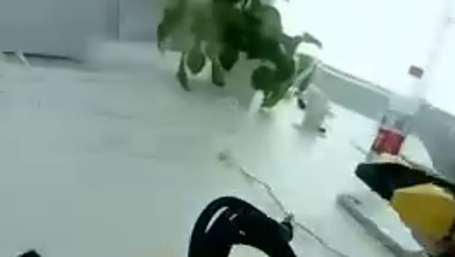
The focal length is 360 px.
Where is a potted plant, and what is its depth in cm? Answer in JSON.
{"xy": [224, 28], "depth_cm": 83.3}
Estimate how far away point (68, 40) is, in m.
0.73
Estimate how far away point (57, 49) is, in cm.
72.1
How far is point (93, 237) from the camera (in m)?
0.24
